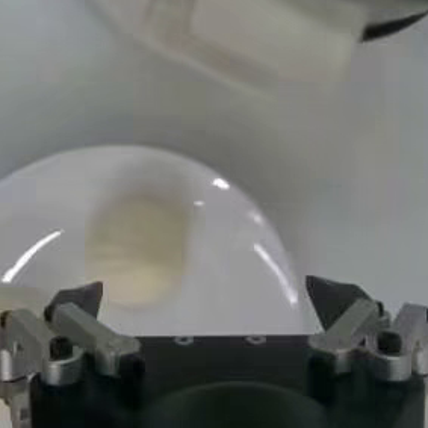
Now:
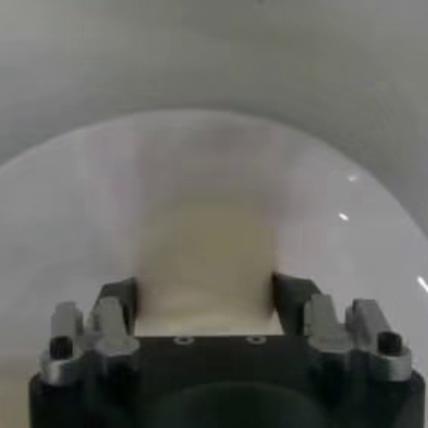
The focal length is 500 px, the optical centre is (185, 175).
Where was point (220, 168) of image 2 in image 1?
[157, 184]
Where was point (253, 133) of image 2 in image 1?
[180, 165]
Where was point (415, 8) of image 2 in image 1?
[299, 96]
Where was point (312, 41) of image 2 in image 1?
[228, 110]
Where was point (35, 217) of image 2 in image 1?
[41, 199]
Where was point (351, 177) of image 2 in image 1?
[239, 199]
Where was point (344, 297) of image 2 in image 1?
[228, 276]
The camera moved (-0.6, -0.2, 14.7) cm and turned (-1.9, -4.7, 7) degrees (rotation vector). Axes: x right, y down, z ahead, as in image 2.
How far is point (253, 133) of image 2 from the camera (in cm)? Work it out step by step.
Same point in image 1: (180, 165)
Lens distortion: small
With the camera's turn undone = (180, 165) rotated by (1.9, 4.7, -7) degrees = (219, 147)
Disparity in x = 219 - 253 = -34 px
Pixels from centre = 219 - 185 = 34 px
Depth = (focal length * move right - pixels from centre * move ahead) / disparity = (500 * (-0.6) - 34 * 14.7) / (-34) = (-300 - 499.8) / (-34) = -799.8 / (-34) = 23.5 cm
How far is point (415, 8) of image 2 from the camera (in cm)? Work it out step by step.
Same point in image 1: (299, 96)
Lens distortion: small
With the camera's turn undone = (299, 96) rotated by (1.9, 4.7, -7) degrees = (332, 61)
Disparity in x = 332 - 415 = -83 px
Pixels from centre = 332 - 185 = 147 px
Depth = (focal length * move right - pixels from centre * move ahead) / disparity = (500 * (-0.6) - 147 * 14.7) / (-83) = (-300 - 2160.9) / (-83) = -2460.9 / (-83) = 29.6 cm
